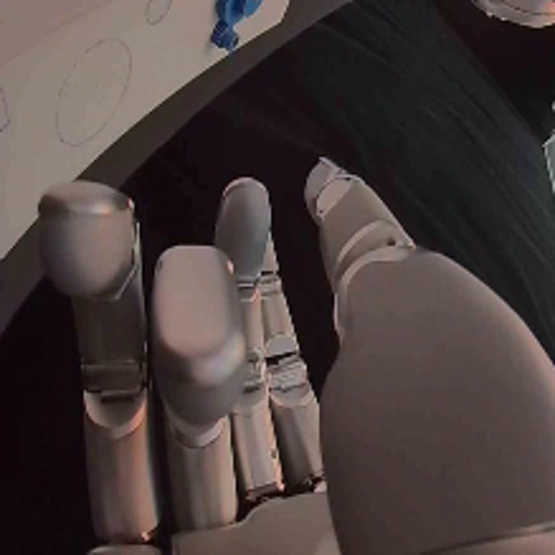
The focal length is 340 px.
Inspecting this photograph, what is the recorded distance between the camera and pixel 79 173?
24.8 centimetres

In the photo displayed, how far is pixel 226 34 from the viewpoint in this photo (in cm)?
28.6

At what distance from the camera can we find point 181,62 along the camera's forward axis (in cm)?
28.4

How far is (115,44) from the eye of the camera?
0.195 m

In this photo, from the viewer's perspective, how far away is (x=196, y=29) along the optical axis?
271 mm

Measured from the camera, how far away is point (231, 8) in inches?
10.42

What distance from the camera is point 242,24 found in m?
0.336

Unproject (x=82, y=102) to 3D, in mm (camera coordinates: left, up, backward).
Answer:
(133, 92, -201)

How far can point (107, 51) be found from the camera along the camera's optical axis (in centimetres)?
19.3

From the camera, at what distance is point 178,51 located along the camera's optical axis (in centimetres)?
27.1
